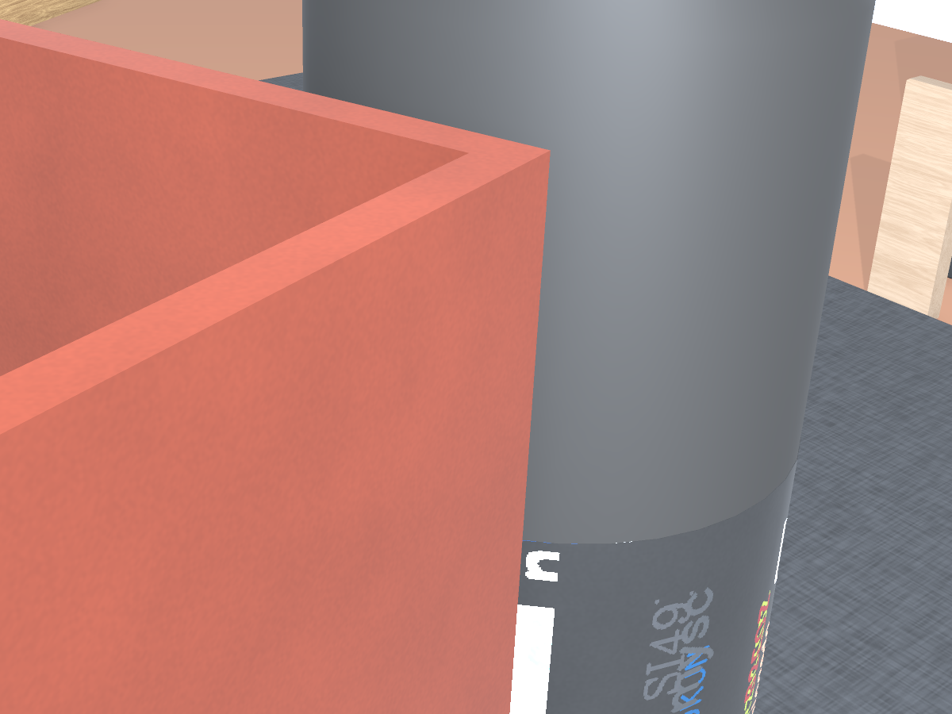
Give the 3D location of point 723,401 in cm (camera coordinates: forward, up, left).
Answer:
(21.2, -0.7, -3.7)

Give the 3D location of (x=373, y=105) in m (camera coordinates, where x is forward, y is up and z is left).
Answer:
(0.199, 0.035, 0.014)

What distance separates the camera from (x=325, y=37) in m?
0.204

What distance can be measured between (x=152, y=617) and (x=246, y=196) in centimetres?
8.1

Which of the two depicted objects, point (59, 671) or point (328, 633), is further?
point (328, 633)

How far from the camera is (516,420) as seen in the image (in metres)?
0.194

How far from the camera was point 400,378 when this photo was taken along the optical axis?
164 millimetres

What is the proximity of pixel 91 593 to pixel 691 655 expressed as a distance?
131 millimetres

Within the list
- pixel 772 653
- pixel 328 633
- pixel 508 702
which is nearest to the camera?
pixel 328 633

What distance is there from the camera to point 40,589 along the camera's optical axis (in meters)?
0.121

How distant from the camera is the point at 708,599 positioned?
231mm

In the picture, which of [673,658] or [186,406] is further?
[673,658]

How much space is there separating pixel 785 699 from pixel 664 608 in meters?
0.216

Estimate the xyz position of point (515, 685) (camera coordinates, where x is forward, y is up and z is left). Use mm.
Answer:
(230, -53, -6)

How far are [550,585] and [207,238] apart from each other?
2.93 inches

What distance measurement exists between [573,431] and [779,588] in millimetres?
288

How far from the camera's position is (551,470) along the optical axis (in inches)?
8.30

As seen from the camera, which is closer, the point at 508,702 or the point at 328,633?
the point at 328,633

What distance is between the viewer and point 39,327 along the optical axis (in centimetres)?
23.7

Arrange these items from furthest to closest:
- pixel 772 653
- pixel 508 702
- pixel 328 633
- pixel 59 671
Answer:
1. pixel 772 653
2. pixel 508 702
3. pixel 328 633
4. pixel 59 671

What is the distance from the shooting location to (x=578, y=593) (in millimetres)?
221

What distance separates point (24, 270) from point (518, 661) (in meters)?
0.103

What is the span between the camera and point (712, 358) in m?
0.207
